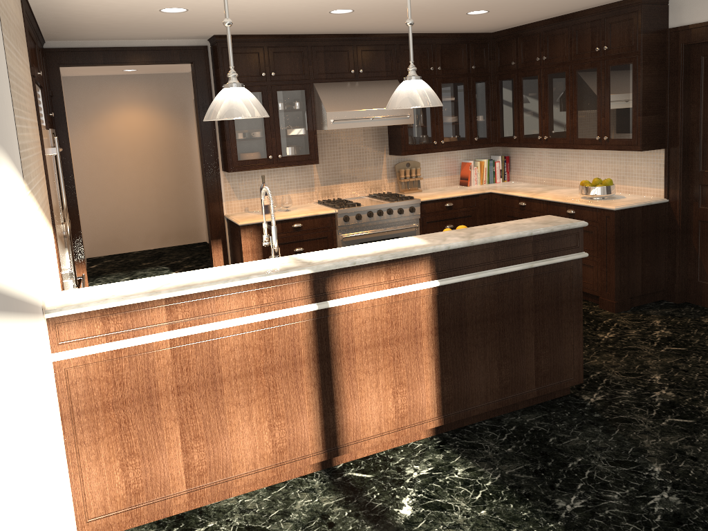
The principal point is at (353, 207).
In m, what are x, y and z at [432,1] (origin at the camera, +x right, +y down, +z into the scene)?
(0.58, -1.54, 4.53)

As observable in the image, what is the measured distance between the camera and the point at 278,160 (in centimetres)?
590

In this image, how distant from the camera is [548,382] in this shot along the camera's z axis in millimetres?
3607

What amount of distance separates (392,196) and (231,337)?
3692mm

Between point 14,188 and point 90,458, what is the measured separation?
127 cm

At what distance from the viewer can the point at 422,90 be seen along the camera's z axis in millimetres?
3236

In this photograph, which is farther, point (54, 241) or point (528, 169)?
point (528, 169)

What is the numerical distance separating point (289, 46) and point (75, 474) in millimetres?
4229

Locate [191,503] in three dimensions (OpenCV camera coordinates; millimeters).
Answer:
(-768, 1395, 2878)

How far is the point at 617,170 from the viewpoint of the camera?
5738 mm

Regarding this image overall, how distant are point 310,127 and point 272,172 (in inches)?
24.3

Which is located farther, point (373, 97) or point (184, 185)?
point (184, 185)

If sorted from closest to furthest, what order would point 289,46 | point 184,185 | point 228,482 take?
point 228,482
point 289,46
point 184,185

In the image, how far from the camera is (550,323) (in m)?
3.56

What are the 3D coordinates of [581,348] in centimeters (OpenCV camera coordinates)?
(136, 84, 367)

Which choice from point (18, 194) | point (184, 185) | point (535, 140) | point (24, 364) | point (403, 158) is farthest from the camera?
point (184, 185)

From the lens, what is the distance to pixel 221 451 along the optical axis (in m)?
2.84

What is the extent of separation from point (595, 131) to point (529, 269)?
263 centimetres

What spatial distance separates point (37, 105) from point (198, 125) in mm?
2420

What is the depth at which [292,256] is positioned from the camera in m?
3.13

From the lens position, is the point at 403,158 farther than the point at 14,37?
Yes

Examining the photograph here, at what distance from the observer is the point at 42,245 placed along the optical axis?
2.73 metres

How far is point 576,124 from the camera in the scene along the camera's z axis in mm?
5727
